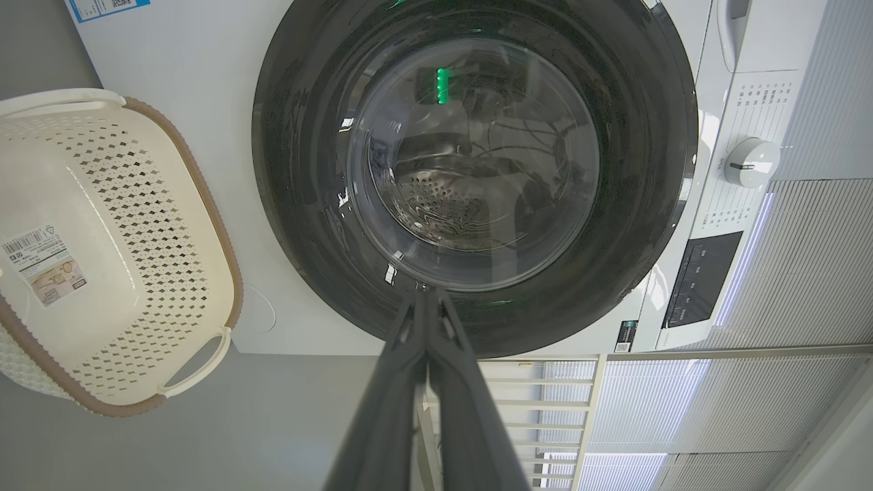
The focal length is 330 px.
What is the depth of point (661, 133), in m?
0.302
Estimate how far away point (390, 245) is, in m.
0.431
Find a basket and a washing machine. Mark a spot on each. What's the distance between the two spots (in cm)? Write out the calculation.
Basket: at (123, 284), depth: about 39.7 cm
Washing machine: at (474, 147), depth: about 38.3 cm
Offset in the image plane: about 46.1 cm
Depth offset = 39.7 - 38.3 = 1.4 cm
Distance = sqrt(offset in the image plane^2 + depth offset^2) = sqrt(46.1^2 + 1.4^2) = 46.1 cm
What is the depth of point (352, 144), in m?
0.369
